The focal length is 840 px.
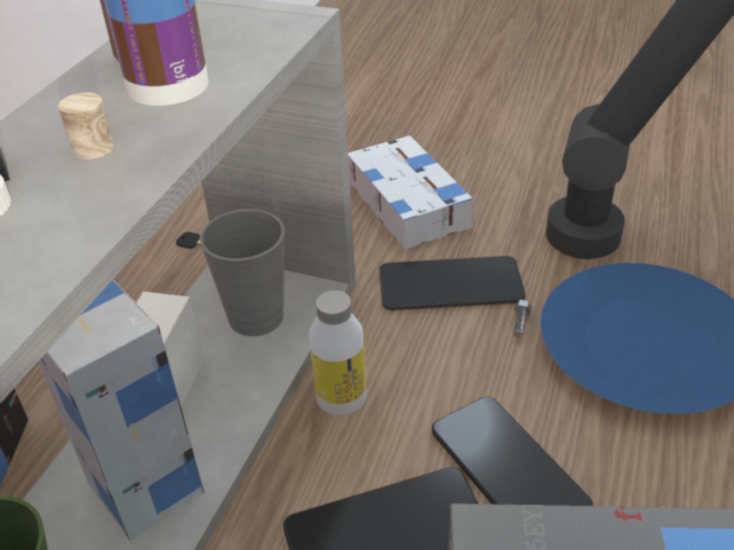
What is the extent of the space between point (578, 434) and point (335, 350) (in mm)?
232

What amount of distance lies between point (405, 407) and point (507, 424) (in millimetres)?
96

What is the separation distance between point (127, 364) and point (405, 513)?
26.4 centimetres

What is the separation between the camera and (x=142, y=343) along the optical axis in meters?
0.58

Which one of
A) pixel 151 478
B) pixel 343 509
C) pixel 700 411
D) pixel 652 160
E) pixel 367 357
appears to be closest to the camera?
pixel 151 478

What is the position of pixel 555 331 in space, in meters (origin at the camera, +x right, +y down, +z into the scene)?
(0.187, 0.056, 0.838)

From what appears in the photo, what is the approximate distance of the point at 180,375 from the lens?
2.510 feet

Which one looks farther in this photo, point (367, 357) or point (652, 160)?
point (652, 160)

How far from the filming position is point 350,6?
4.932 feet

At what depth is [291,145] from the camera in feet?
2.65

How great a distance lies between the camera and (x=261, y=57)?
2.153 feet

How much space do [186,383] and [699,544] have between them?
53.5cm

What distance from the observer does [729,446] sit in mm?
740

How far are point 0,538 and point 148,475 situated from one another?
116mm

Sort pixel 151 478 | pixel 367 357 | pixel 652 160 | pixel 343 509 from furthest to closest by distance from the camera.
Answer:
pixel 652 160 > pixel 367 357 > pixel 343 509 > pixel 151 478

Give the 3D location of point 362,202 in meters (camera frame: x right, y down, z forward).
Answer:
(-0.005, -0.090, 1.044)

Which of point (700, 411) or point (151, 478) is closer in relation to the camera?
point (151, 478)

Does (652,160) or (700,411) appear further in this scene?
(652,160)

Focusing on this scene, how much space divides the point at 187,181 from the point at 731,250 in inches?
26.09

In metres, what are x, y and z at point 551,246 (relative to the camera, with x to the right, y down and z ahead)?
(0.211, -0.033, 0.964)

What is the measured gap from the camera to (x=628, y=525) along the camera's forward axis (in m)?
0.35

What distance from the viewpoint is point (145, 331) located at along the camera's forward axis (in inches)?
22.61

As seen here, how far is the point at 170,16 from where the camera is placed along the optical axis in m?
0.57
